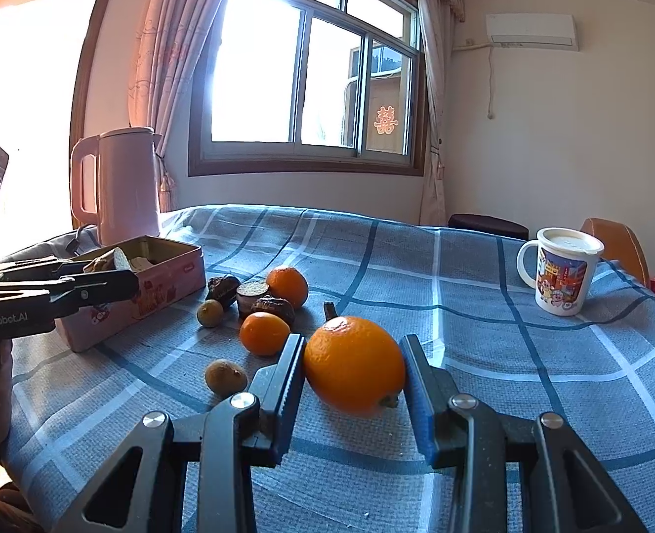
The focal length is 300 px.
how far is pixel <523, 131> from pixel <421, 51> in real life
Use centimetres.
approx. 107.0 centimetres
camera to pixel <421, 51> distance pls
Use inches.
approx. 76.8 inches
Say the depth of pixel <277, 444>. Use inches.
approx. 2.7 inches
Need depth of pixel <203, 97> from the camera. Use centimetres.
approx. 111.7 centimetres
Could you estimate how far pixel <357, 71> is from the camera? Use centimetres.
approx. 174.6 centimetres
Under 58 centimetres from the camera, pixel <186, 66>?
no
